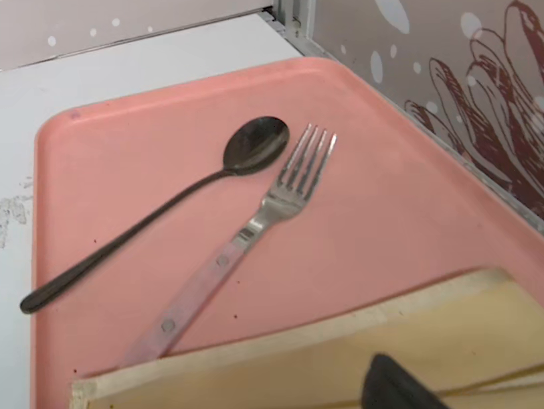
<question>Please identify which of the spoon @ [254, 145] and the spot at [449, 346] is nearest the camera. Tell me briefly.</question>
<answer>The spot at [449, 346] is in front.</answer>
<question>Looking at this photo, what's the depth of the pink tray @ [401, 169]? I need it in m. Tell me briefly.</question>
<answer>0.34 m or so.</answer>
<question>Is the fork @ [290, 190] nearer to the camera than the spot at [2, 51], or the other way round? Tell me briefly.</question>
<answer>The fork @ [290, 190] is closer to the camera.</answer>
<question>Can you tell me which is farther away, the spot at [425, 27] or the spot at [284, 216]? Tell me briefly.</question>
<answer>Probably the spot at [425, 27].</answer>
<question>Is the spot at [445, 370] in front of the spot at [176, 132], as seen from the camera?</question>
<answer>Yes</answer>
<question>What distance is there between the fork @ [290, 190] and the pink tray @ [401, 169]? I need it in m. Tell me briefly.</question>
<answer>I'd say 0.08 m.</answer>
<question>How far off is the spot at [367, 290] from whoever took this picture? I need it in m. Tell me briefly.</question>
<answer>It's 0.27 m away.</answer>
